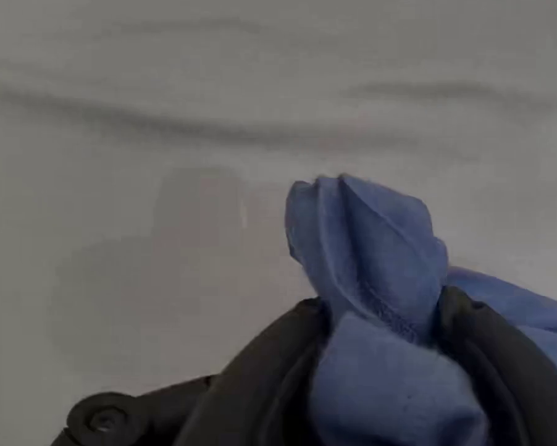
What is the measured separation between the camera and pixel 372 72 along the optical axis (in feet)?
0.872

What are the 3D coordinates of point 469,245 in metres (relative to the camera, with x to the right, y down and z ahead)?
(0.140, 0.022, 0.239)

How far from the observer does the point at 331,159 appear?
24.3cm

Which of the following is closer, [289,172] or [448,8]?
[289,172]

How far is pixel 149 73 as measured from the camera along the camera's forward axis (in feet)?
0.791

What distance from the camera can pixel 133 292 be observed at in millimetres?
210

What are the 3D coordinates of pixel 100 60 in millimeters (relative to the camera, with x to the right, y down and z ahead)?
(-146, -110, 238)

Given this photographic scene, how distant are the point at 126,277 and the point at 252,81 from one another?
0.161 m

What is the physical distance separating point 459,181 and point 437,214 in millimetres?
38

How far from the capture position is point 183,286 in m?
0.215

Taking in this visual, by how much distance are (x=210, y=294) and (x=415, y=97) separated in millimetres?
220

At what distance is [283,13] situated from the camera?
26.9cm

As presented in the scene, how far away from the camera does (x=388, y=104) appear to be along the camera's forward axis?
260 millimetres

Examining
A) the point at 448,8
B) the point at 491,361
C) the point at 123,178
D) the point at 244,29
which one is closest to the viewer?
the point at 491,361

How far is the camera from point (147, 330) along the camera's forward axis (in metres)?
0.206

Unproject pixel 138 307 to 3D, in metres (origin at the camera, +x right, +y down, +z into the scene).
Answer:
(-0.087, 0.054, 0.209)

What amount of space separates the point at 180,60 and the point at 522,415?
0.278m

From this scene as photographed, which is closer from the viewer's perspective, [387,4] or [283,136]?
[283,136]

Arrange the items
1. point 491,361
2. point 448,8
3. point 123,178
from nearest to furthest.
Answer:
point 491,361
point 123,178
point 448,8

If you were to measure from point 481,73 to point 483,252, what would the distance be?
0.189 metres

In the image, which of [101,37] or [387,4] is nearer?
[101,37]

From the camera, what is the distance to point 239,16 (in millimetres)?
262

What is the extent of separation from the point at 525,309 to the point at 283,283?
0.166m
